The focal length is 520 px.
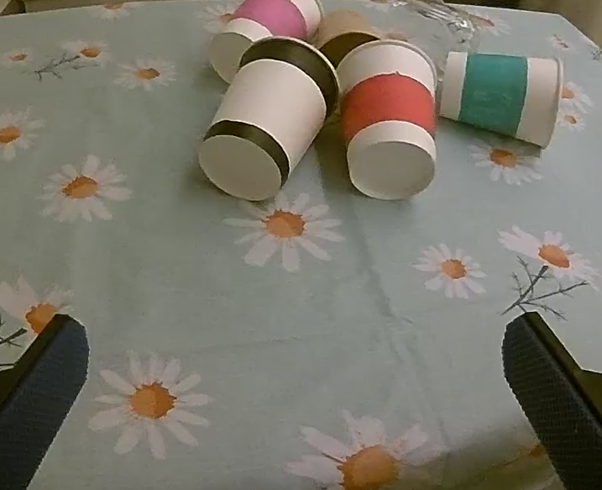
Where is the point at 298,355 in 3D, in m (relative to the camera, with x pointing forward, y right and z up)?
(0.253, -0.001, -0.055)

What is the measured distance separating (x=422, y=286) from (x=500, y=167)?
0.139m

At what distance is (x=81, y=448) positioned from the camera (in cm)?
20.8

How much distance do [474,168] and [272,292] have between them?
186mm

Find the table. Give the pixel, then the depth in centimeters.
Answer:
(213, 328), 26.0 centimeters

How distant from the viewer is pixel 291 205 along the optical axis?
0.323 metres

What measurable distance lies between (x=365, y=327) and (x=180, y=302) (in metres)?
0.097

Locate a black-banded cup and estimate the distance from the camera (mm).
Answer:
(268, 126), 291 mm

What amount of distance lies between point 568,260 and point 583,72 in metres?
0.312

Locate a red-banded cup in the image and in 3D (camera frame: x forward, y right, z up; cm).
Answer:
[387,130], at (29.8, 5.1, 6.7)

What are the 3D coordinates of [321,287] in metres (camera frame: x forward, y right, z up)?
(0.283, 0.011, -0.023)

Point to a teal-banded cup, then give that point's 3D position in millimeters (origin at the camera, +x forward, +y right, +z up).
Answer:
(503, 98), at (355, 151, 105)

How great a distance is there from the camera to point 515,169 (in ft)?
1.206

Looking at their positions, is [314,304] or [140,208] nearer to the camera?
[314,304]

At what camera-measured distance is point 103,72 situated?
1.348ft

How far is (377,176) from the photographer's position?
317 millimetres

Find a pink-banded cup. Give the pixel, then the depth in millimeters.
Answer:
(268, 21), 380 millimeters

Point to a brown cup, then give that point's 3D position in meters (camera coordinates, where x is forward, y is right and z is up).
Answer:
(348,31), at (0.357, 0.035, 0.155)

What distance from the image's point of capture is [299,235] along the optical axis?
307mm

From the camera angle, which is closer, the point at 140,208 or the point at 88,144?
the point at 140,208

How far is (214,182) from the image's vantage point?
32.0 centimetres

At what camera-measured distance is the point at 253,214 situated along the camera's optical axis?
316 mm

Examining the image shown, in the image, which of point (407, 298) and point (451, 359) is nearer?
point (451, 359)
